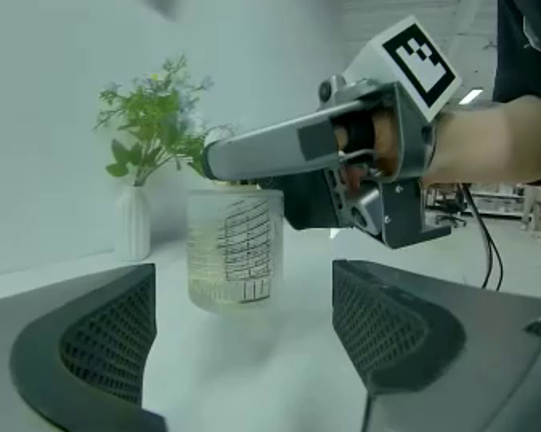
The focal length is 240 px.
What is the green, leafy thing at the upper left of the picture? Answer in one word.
Plant
farther from camera: the point at (236, 249) or the spot at (69, 209)?
The spot at (69, 209)
Please report the distance between the lens and the spot at (246, 212).
Approx. 14.6 centimetres
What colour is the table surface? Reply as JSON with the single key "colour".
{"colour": "white"}
How far does the spot at (81, 220) lie from the point of view of this shot?
Approx. 34.0 centimetres
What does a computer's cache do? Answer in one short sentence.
It keeps frequently used data close at hand so it can be accessed faster.
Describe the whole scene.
A hand-held gripper device, with a black-and-white square marker on it, reaches in from the right towards a clear container with dark markings on a white table. A white vase with leafy stems stands behind it to the left, against a pale wall. The jaws of another gripper are visible along the bottom edges, and a room with shelves can be seen in the right background.
